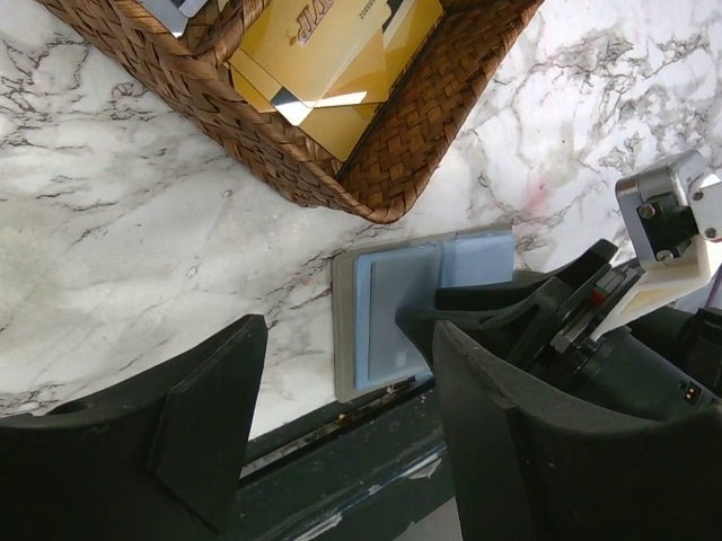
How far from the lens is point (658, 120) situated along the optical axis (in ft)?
1.418

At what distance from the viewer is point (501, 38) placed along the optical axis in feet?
0.676

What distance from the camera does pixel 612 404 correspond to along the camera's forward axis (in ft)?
0.656

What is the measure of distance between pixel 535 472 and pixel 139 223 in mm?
203

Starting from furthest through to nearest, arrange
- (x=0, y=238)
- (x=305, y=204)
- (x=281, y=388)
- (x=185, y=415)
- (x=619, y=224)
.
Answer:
(x=619, y=224) → (x=281, y=388) → (x=305, y=204) → (x=0, y=238) → (x=185, y=415)

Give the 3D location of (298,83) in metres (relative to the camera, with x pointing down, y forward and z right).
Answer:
(-0.098, 0.224, -0.033)

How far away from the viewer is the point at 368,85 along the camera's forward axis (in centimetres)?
24.5

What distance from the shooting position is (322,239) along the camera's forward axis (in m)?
0.264

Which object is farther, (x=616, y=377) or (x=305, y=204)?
(x=305, y=204)

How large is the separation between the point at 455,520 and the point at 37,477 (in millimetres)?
430

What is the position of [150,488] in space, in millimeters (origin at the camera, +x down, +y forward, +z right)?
(36, 74, -36)

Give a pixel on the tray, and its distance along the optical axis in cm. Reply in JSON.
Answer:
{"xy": [395, 148], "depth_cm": 22.6}

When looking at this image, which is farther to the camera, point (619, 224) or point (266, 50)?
point (619, 224)

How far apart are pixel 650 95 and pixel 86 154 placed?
0.467 metres

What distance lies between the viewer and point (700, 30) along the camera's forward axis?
43.3cm

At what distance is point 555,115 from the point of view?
0.348m

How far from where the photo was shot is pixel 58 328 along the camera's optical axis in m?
0.201

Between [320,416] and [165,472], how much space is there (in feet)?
0.763
